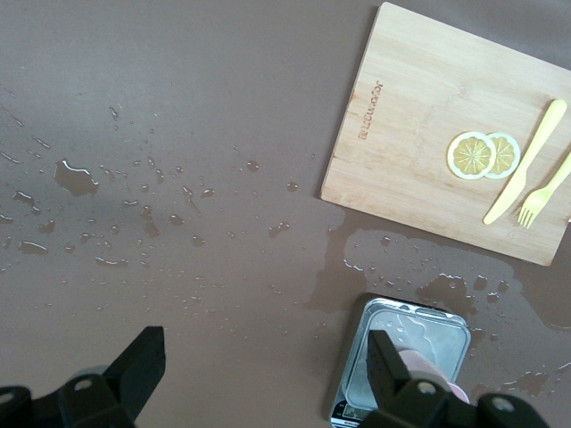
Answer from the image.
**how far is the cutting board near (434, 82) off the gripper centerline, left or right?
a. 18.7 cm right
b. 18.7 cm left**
a. 18.7 cm right

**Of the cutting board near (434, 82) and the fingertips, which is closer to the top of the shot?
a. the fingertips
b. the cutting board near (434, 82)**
b. the cutting board near (434, 82)

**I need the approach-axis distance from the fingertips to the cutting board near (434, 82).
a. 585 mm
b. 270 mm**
b. 270 mm

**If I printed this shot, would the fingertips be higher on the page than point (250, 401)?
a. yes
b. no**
a. yes

